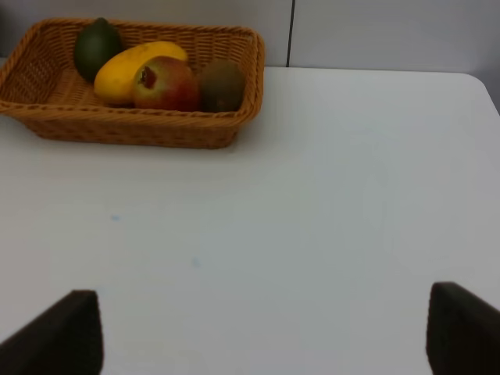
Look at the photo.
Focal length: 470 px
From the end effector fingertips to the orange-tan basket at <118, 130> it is 44.5 cm.
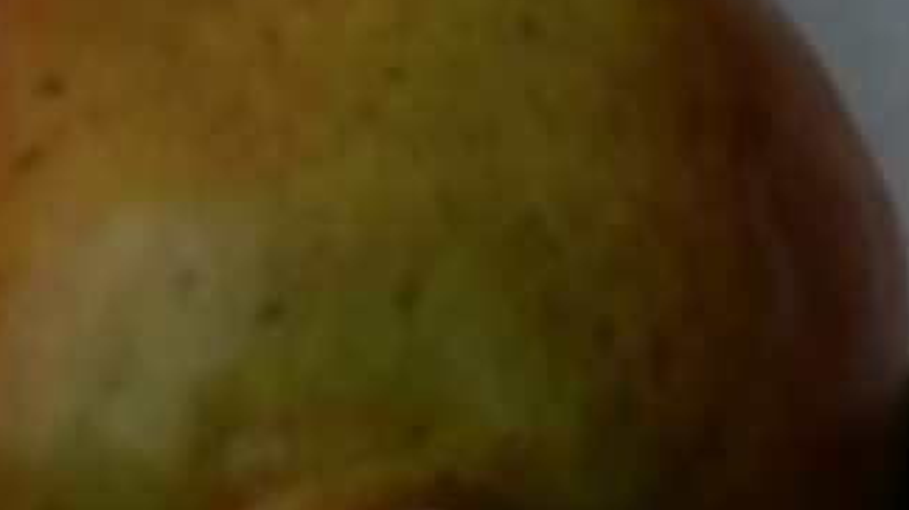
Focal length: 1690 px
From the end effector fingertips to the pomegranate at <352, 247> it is 3.6 cm.
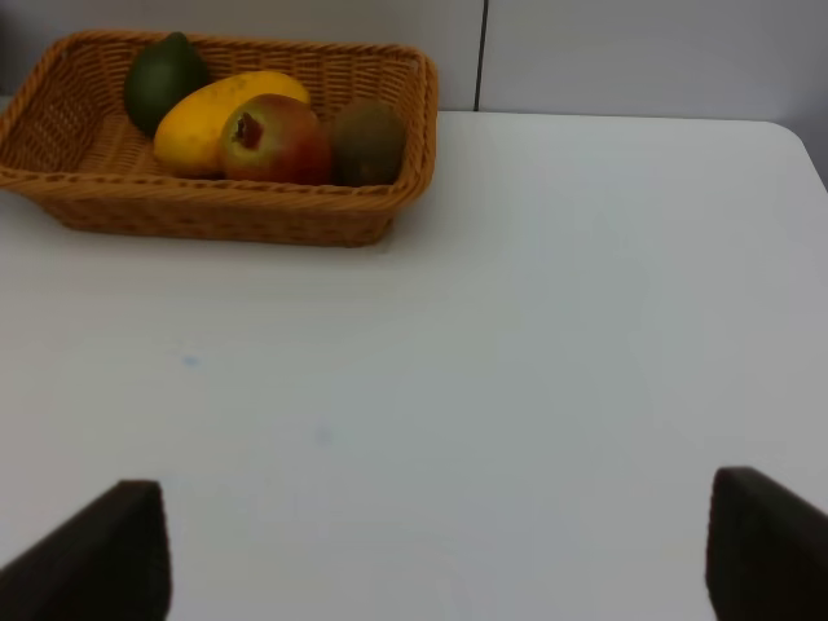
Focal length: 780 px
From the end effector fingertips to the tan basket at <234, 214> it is 43.2 cm.
